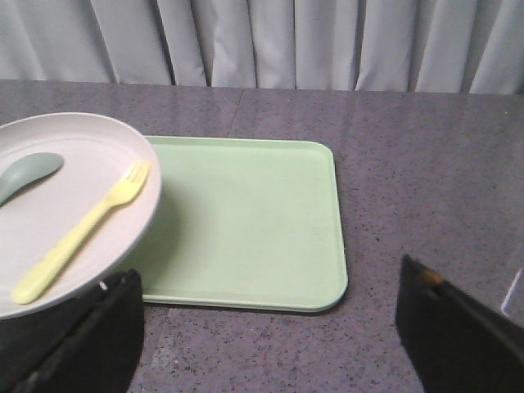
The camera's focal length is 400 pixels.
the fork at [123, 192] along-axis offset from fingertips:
27.4 cm
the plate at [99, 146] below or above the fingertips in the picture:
above
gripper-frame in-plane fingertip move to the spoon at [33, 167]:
left by 24.6 cm; down by 6.2 cm
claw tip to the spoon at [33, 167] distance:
40.3 cm
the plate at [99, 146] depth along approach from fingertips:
33.5 cm
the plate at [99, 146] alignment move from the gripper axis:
left by 18.2 cm; down by 4.5 cm
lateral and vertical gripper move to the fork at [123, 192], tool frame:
left by 14.0 cm; down by 7.5 cm
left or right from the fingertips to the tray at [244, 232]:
left
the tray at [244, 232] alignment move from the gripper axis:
left by 2.0 cm; down by 11.8 cm
